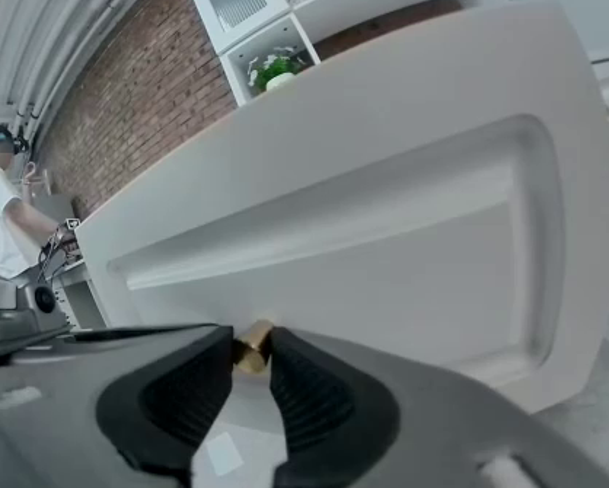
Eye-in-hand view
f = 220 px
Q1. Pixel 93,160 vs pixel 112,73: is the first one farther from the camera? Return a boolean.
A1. True

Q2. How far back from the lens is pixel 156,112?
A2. 38.8 inches

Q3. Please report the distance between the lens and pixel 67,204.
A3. 51.3 inches

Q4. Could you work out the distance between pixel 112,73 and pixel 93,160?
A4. 29.3 inches

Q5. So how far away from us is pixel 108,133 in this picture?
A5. 43.0 inches

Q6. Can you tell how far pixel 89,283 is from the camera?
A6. 27.7 inches

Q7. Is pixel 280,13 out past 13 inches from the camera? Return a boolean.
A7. True

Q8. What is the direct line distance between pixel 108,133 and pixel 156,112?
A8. 22.6 inches

